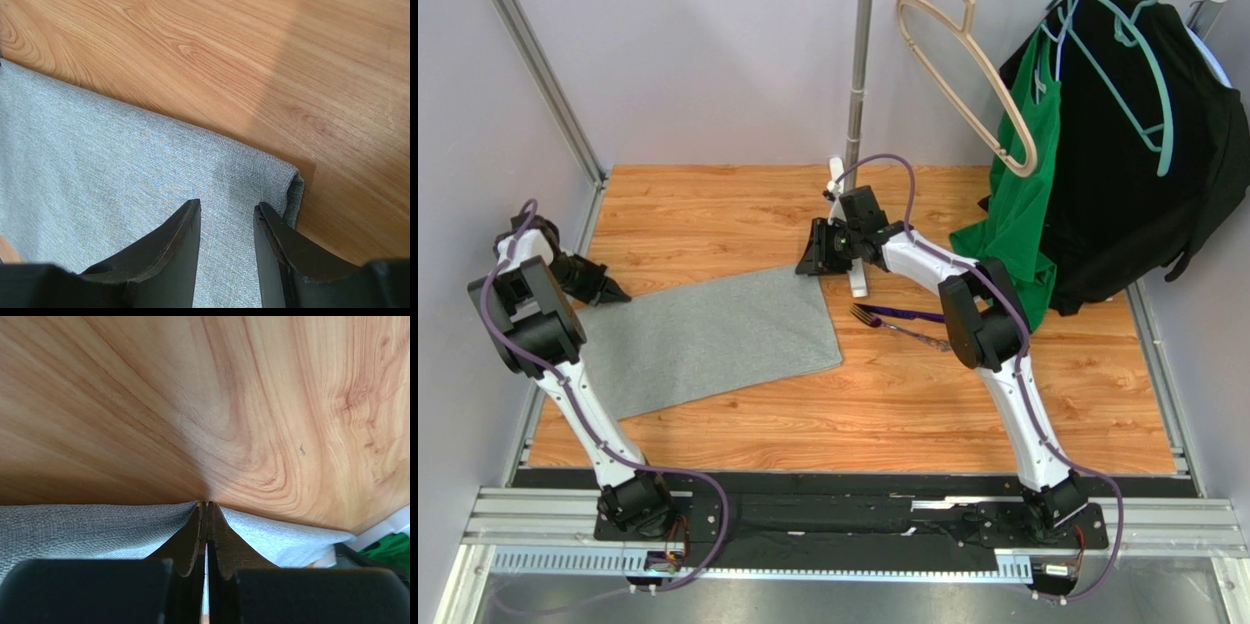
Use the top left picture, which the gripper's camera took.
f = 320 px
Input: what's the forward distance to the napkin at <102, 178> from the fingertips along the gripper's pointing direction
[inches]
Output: 2.5 in
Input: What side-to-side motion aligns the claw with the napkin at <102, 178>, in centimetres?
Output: left by 9.4 cm
